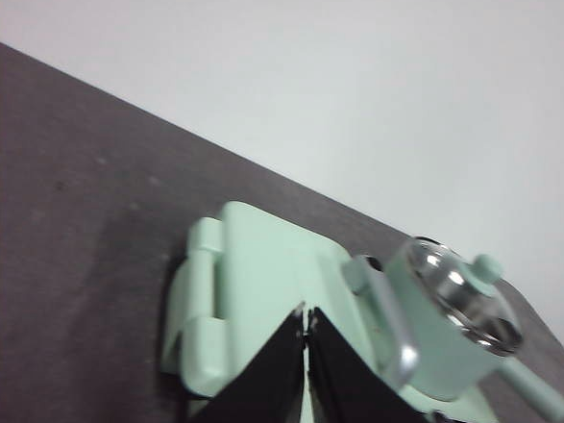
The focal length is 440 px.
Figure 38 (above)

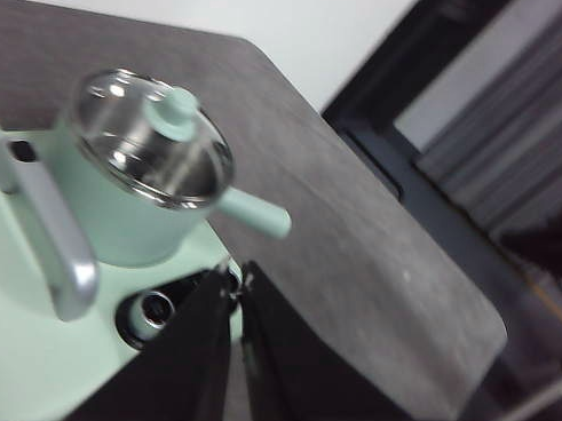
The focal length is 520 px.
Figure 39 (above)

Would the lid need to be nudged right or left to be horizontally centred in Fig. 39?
right
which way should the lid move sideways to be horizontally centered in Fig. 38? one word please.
left
